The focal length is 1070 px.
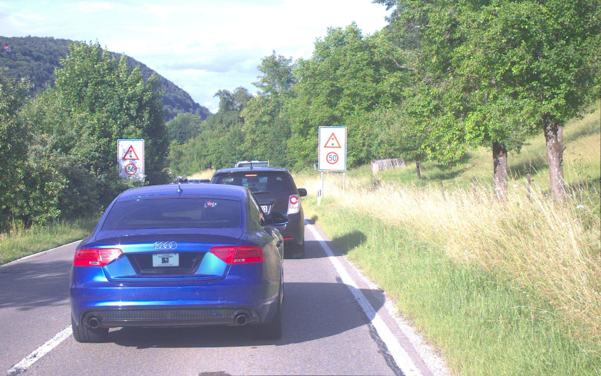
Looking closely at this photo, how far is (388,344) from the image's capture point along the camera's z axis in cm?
932

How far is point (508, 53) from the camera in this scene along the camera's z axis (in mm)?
21835

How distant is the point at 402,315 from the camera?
11.2 m

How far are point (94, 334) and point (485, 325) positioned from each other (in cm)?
340

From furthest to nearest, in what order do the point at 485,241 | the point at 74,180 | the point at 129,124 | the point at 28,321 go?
the point at 129,124
the point at 74,180
the point at 485,241
the point at 28,321

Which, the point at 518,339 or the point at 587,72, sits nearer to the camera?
the point at 518,339

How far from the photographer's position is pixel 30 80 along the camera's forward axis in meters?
29.4

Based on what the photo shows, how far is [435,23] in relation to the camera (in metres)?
27.4

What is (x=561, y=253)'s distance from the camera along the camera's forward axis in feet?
38.0

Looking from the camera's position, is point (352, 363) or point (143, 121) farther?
point (143, 121)

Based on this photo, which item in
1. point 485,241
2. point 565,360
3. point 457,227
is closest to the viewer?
point 565,360

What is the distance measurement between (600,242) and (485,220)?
3374 mm

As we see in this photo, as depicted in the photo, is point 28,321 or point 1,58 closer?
point 28,321

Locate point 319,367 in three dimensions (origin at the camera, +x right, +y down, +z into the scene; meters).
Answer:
(0.16, 1.40, 8.28)

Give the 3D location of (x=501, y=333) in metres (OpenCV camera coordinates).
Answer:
(1.76, 1.29, 9.33)

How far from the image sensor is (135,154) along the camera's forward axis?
5127 centimetres

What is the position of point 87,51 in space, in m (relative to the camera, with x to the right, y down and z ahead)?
(-11.17, -6.97, 56.86)

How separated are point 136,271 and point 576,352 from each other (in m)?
3.46

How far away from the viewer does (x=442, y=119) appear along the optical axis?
86.9 feet

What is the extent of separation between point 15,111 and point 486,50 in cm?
1160

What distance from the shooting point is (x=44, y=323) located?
11.0 meters

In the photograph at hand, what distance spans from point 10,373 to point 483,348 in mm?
3759

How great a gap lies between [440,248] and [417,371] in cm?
673
